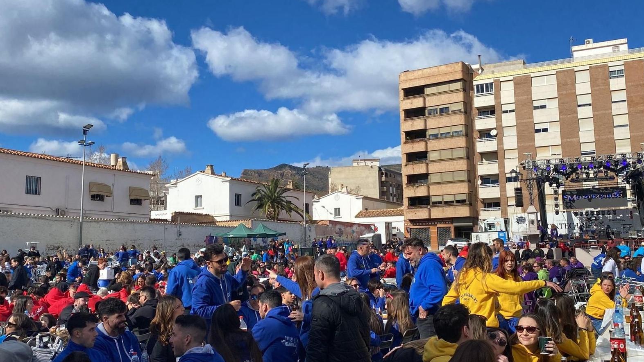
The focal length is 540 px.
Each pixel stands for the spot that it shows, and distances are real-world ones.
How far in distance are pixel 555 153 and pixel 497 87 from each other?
8.00 metres

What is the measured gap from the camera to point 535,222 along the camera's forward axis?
3541 centimetres

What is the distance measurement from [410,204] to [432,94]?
1080 centimetres

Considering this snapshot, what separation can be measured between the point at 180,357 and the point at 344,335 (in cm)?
124

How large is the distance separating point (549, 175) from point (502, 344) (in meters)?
35.9

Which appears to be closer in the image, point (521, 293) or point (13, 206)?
point (521, 293)

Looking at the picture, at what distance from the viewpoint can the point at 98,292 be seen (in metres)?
9.74

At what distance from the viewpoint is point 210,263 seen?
605cm

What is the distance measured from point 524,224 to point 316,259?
35.3m

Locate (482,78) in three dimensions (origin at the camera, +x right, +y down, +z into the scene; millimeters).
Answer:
(15154, -9717, 51381)

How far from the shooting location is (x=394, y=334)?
6.59m

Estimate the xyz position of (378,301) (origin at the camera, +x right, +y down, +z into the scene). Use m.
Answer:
(0.93, 1.99, 8.88)

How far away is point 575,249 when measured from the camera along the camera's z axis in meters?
22.7

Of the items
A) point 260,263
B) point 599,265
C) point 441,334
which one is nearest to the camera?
point 441,334

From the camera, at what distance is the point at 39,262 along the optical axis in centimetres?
1897

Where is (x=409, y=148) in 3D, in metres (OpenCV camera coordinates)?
(8.55, -3.14, 53.00)

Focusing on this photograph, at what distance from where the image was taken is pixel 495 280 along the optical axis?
17.1ft

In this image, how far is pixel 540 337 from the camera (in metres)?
3.75

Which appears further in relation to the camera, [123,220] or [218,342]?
[123,220]

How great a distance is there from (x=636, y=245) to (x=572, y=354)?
25.6 m

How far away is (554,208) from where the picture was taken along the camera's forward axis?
150ft

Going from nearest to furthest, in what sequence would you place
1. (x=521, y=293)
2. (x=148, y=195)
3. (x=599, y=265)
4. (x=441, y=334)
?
(x=441, y=334), (x=521, y=293), (x=599, y=265), (x=148, y=195)

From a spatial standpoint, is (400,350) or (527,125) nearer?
(400,350)
